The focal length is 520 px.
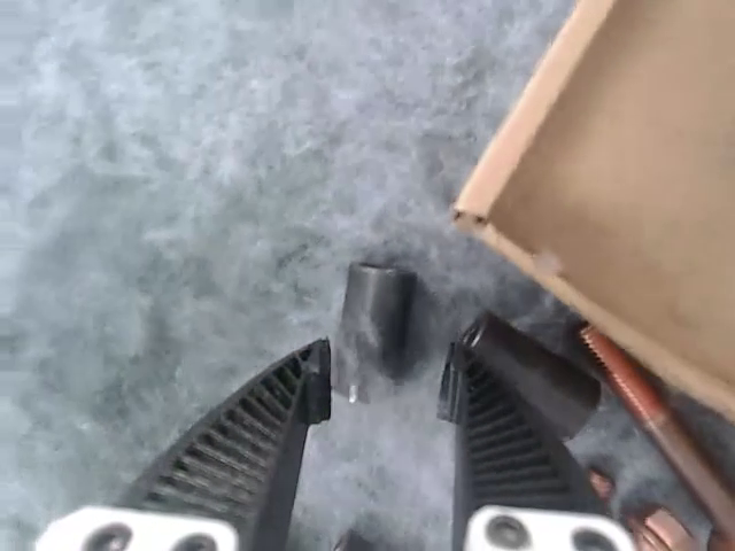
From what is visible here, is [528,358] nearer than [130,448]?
Yes

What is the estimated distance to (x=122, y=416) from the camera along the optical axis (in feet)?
0.520

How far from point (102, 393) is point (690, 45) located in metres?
0.190

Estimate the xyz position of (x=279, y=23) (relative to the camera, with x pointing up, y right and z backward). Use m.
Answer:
(0.073, -0.029, -0.149)

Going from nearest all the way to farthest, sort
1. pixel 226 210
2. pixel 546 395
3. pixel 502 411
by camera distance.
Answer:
pixel 502 411 < pixel 546 395 < pixel 226 210

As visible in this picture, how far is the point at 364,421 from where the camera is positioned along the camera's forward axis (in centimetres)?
14.7

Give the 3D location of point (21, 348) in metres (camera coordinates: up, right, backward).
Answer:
(-0.023, -0.112, -0.162)

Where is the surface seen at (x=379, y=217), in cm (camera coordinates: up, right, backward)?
(1.7, 0.0, -14.4)

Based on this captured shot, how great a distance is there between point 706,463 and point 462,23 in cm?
13.1

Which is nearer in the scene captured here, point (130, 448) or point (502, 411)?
point (502, 411)

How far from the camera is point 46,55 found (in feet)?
0.521

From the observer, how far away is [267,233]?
0.150 meters

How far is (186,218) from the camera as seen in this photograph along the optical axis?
0.505ft

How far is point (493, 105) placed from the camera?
0.462 ft

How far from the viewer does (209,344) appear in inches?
6.03

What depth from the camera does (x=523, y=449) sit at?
9.3 centimetres

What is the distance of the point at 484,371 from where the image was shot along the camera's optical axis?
0.115 metres

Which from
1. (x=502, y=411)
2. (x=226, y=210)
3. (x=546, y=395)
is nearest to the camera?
(x=502, y=411)

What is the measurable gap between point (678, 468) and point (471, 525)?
0.276ft

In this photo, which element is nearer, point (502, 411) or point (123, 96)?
point (502, 411)

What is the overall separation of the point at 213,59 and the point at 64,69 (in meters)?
0.048

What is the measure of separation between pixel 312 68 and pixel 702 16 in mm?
101

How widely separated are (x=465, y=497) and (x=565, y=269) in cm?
7.3
